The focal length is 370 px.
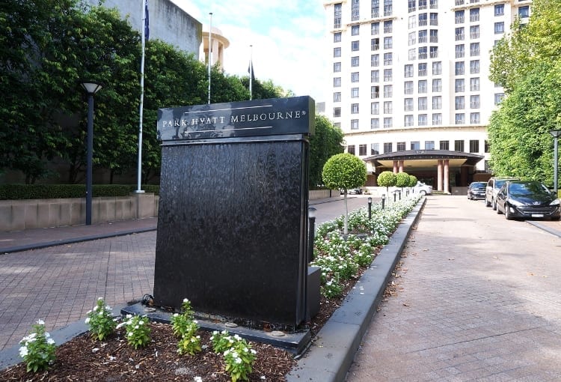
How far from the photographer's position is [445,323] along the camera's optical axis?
4191 millimetres

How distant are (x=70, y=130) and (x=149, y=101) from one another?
4.04 m

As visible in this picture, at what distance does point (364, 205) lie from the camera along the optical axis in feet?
84.2

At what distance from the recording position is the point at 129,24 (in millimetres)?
17172

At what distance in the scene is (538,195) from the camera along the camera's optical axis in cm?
1569

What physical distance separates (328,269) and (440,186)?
57703mm

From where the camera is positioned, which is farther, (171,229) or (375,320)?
(375,320)

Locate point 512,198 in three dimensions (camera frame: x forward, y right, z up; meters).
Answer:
(15.92, 9.92, -0.34)

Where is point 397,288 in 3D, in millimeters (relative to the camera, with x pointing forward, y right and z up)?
(5656, 1781, -1485)

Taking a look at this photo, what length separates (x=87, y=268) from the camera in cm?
677

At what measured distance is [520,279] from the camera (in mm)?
6203

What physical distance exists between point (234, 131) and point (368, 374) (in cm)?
237

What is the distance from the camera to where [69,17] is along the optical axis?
13.5 metres

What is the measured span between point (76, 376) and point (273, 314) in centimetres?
150

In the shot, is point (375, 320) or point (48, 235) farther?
point (48, 235)

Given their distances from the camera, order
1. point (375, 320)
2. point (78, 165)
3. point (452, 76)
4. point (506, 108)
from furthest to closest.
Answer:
point (452, 76) > point (506, 108) > point (78, 165) > point (375, 320)

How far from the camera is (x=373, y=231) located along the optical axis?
9914mm

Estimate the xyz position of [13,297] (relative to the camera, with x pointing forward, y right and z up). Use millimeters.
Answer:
(4961, -3559, -1423)

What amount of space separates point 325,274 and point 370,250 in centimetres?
257

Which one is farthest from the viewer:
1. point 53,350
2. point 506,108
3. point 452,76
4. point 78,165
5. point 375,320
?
point 452,76

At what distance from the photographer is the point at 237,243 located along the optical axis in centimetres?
334

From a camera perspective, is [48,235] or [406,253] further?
[48,235]

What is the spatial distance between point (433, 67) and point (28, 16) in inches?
2606
